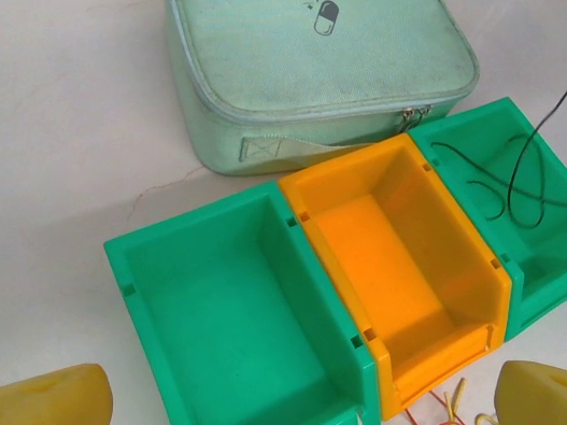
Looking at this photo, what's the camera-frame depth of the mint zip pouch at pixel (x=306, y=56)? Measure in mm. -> 346 mm
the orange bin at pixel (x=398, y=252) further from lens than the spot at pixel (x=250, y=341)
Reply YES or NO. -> YES
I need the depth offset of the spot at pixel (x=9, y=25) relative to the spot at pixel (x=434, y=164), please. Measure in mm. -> 88 mm
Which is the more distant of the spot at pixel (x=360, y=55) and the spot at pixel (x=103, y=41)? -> the spot at pixel (x=103, y=41)
